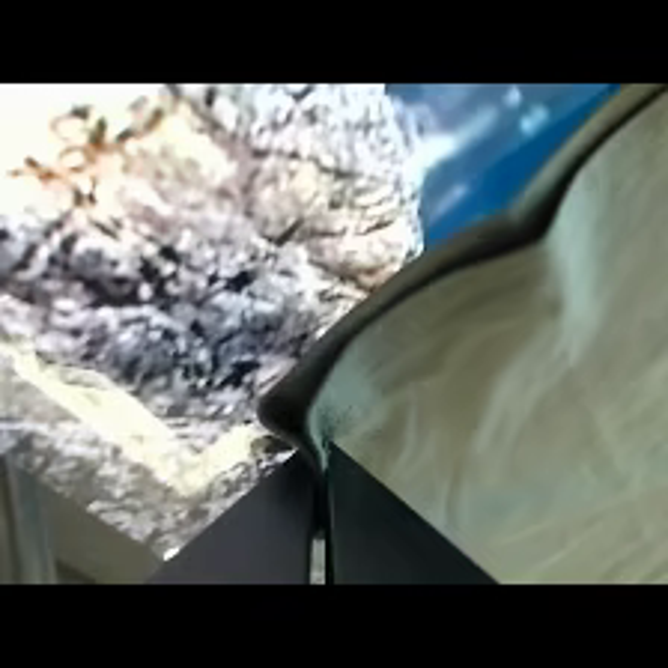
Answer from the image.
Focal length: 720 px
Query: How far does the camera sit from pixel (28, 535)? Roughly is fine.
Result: roughly 0.11 m
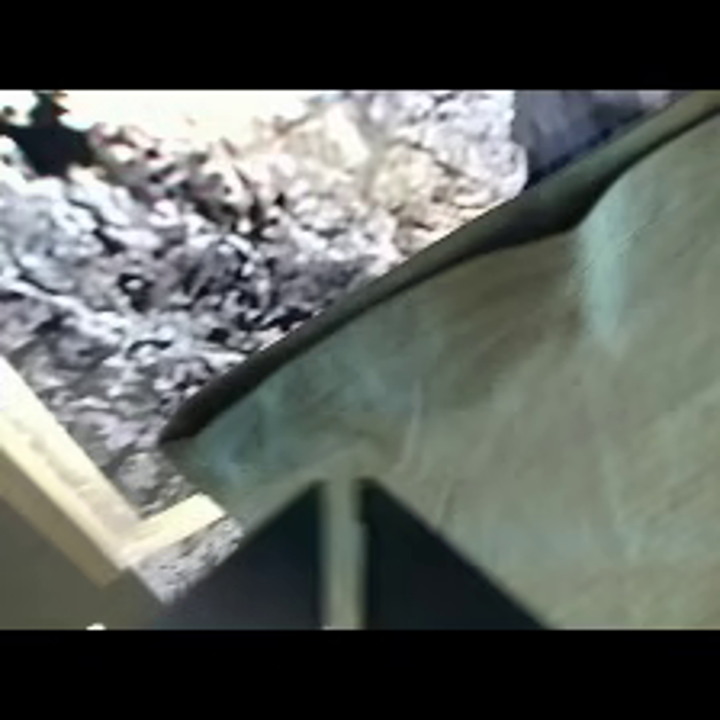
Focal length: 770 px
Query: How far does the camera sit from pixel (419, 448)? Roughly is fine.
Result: roughly 0.19 m
